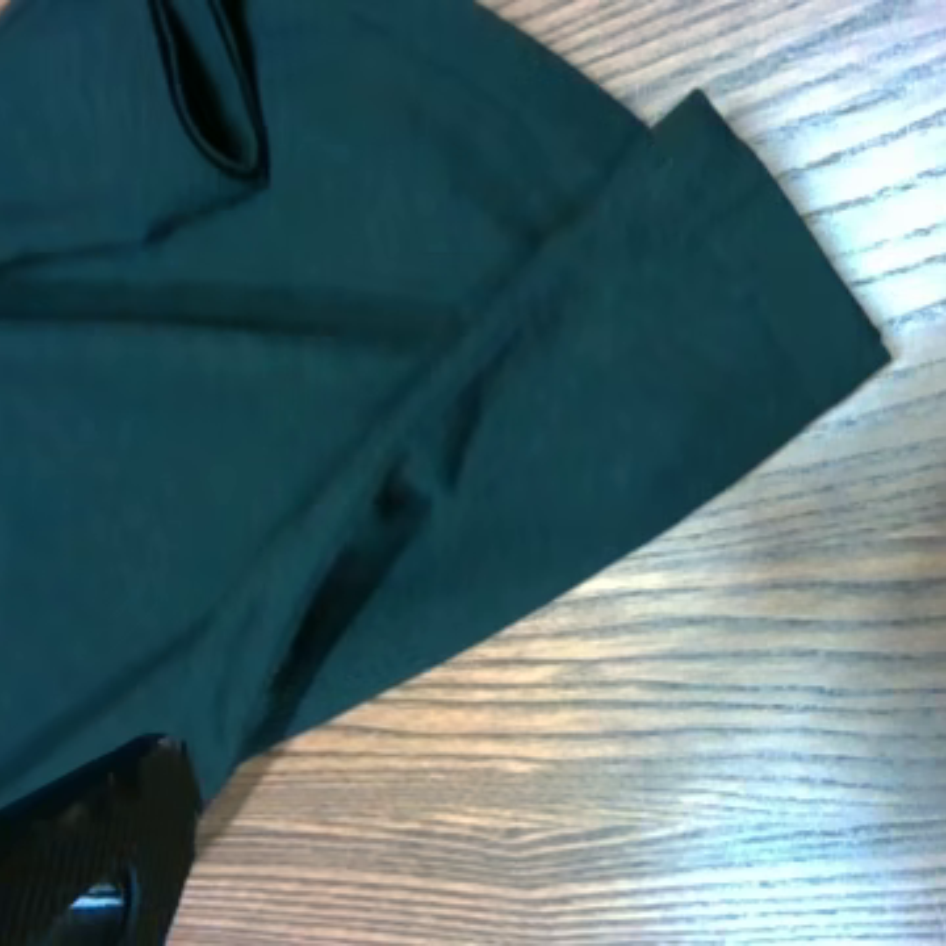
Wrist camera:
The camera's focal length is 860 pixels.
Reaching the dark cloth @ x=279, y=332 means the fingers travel 95mm left, 2mm up and 178mm forward.
